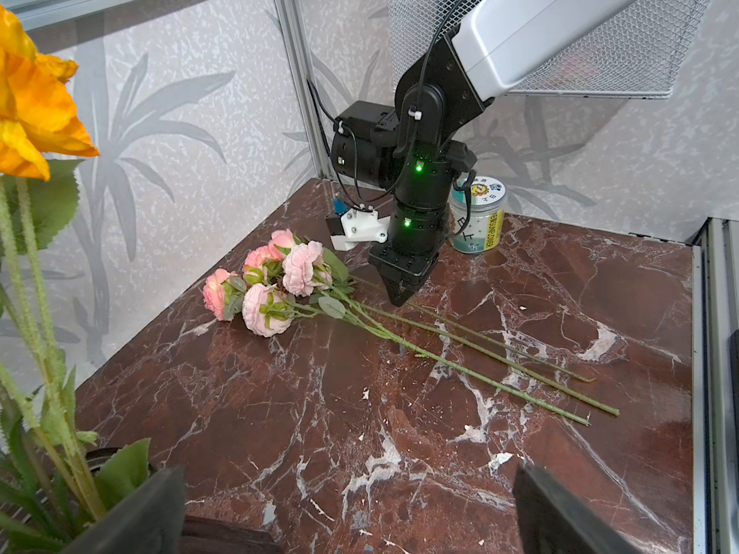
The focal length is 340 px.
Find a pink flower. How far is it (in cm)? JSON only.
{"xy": [265, 304], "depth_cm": 48.8}
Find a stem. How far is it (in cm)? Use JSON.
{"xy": [549, 382], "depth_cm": 38.9}
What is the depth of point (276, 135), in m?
0.731
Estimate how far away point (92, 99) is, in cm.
45.8
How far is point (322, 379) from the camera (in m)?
0.447
